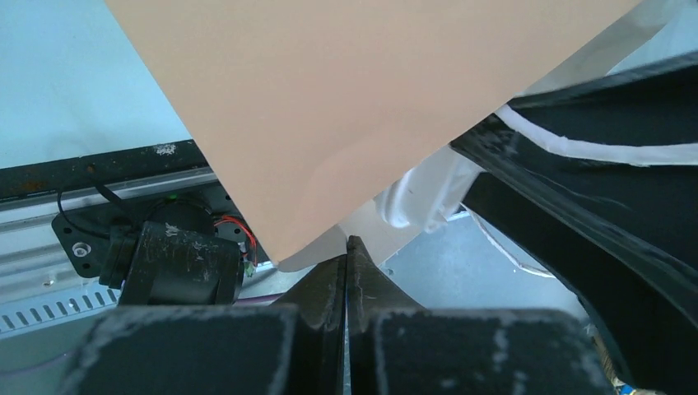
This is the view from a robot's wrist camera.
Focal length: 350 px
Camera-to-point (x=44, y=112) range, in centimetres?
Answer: 28.1 centimetres
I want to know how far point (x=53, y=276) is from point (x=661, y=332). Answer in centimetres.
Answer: 45.7 centimetres
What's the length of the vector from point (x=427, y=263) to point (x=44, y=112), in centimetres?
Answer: 44.9 centimetres
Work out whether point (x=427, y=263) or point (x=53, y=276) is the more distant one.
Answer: Point (x=427, y=263)
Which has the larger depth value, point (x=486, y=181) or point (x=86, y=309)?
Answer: Point (x=86, y=309)
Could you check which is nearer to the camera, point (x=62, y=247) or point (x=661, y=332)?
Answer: Point (x=661, y=332)
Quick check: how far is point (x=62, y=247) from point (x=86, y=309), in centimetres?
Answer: 8.0 centimetres
